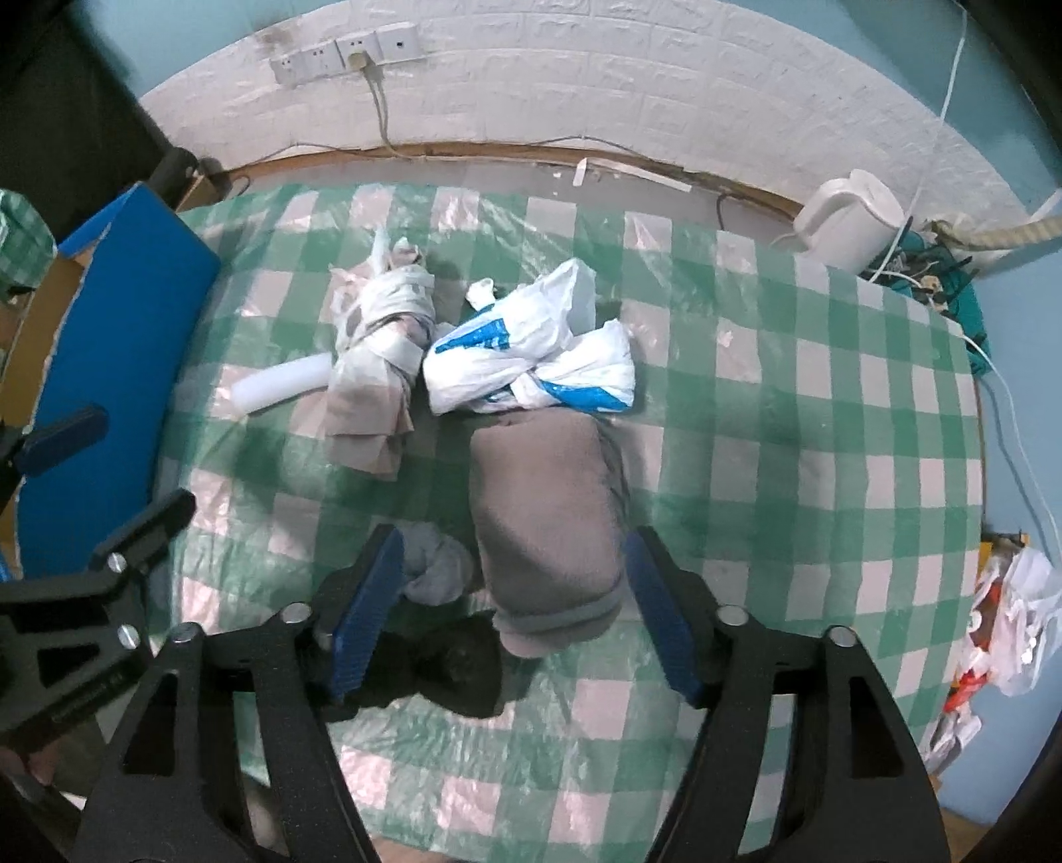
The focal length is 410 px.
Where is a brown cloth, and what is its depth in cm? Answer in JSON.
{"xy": [547, 474], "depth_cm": 15.2}
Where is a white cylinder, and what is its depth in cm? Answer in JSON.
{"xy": [282, 382], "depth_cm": 20.7}
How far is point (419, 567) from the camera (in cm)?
17.0
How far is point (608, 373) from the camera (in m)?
0.19
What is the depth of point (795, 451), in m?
0.20
